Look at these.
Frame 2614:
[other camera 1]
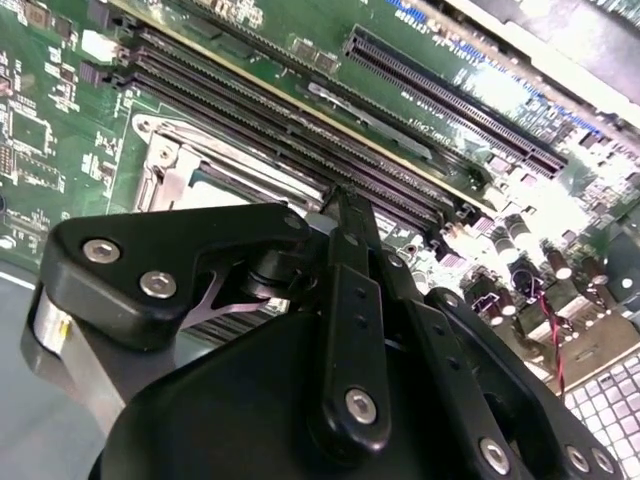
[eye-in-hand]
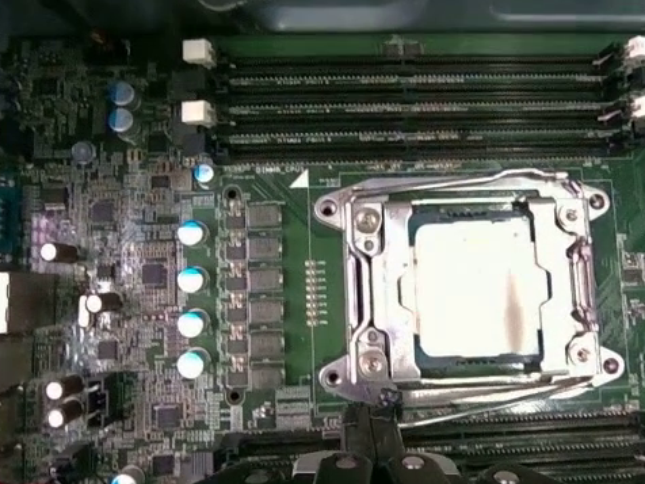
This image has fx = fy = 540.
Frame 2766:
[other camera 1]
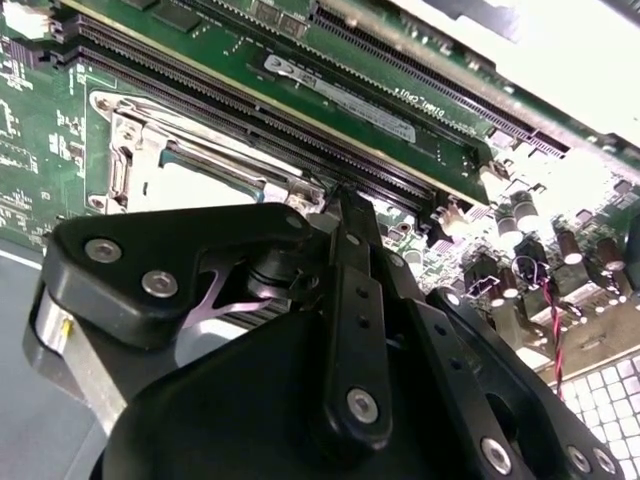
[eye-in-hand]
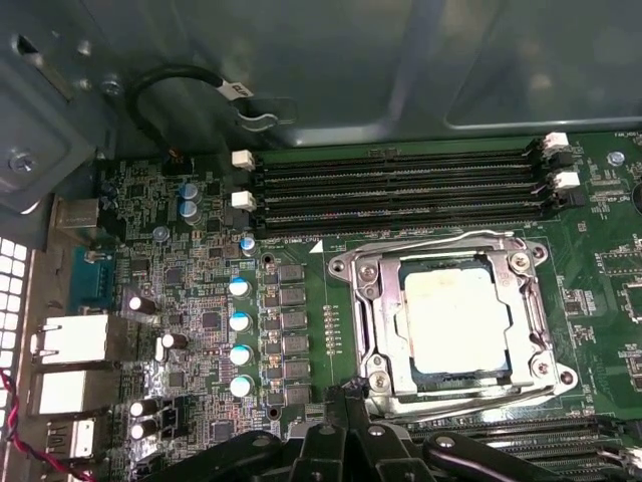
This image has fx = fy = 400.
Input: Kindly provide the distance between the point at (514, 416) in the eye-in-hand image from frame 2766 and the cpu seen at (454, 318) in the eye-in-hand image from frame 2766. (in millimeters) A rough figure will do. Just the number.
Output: 47
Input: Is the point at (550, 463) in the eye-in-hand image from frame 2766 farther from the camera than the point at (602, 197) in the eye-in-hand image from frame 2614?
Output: No
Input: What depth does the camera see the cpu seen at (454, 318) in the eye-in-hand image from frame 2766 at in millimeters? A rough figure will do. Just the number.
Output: 170
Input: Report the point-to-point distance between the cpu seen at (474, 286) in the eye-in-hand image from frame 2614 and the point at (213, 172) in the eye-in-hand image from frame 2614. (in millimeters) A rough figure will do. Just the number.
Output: 94
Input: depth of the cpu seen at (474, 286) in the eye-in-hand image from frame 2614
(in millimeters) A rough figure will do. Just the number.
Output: 175
